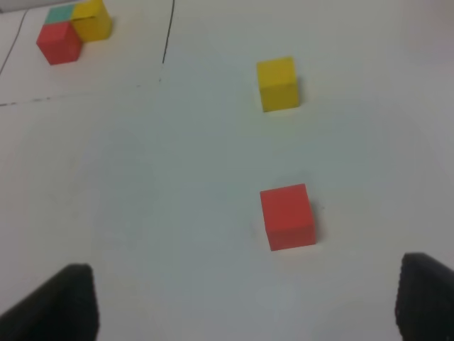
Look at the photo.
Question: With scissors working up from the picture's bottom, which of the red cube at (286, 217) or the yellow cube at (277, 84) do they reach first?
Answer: the red cube

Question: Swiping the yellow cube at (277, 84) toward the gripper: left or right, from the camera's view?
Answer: left

